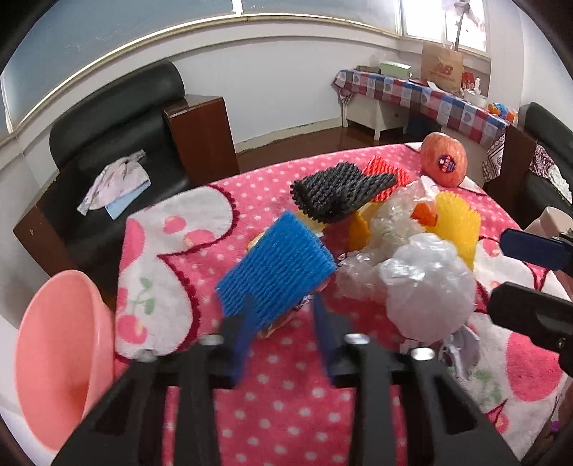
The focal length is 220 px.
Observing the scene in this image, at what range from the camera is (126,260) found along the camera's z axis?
203mm

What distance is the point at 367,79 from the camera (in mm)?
1184

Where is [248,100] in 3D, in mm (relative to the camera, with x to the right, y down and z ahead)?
(-249, -950, 1234)

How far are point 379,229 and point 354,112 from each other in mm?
1825

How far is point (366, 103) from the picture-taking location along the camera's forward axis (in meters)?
1.363

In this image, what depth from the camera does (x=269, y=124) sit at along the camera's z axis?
144.1 cm

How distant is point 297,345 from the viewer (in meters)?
0.146

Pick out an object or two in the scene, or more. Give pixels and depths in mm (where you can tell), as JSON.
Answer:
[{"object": "blue foam net", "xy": [276, 276]}, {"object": "bench", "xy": [287, 423], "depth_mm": 108}, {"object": "armchair", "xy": [118, 118], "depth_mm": 726}]

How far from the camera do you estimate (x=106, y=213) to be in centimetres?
55.4

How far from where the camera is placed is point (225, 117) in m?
0.592

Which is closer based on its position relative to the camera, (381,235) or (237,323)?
(237,323)

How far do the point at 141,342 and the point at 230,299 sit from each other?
0.302ft

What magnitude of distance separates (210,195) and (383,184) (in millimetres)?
199

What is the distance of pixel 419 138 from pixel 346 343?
6.892 feet

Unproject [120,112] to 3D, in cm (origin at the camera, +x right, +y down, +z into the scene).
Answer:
(-81.3, -64.4, 71.3)

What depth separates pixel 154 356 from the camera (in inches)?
2.51

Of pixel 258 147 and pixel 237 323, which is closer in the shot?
pixel 237 323

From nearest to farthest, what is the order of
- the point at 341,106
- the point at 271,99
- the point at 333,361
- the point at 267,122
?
the point at 333,361 < the point at 271,99 < the point at 267,122 < the point at 341,106
